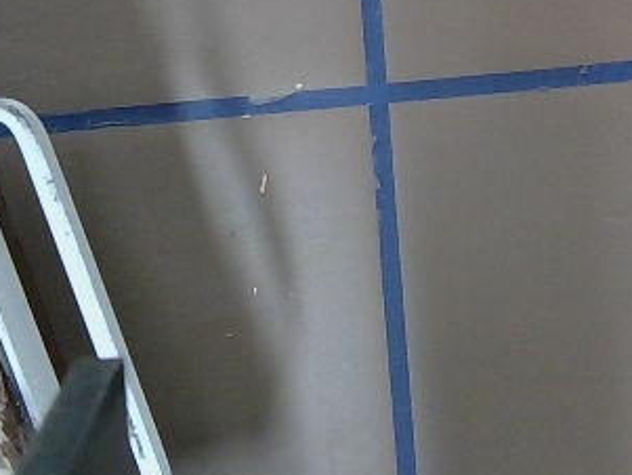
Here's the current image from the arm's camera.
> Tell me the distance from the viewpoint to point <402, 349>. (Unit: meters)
0.498 m
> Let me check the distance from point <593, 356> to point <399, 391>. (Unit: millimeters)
97 mm
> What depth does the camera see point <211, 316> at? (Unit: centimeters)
50.0 cm
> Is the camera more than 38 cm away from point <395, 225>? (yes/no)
yes
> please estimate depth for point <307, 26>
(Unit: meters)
0.470 m
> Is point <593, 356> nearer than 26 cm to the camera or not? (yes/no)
no
